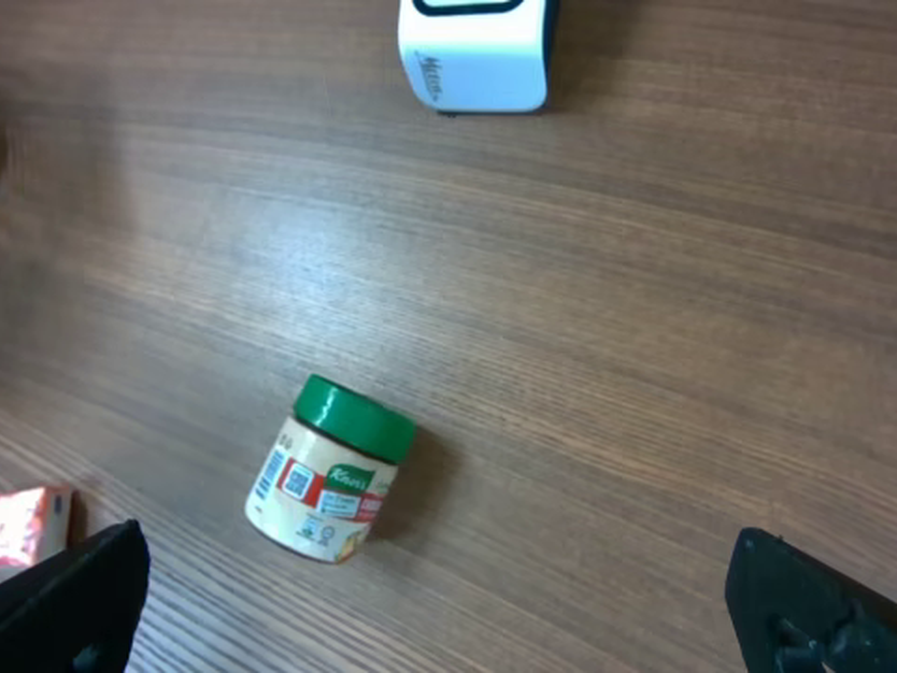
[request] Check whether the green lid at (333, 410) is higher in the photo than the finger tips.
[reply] Yes.
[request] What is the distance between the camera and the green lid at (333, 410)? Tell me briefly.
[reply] The depth is 0.303 m.
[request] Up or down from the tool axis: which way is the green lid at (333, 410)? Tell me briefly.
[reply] It's down.
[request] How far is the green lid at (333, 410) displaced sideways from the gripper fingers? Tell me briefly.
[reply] 0.053 m to the left, more or less.
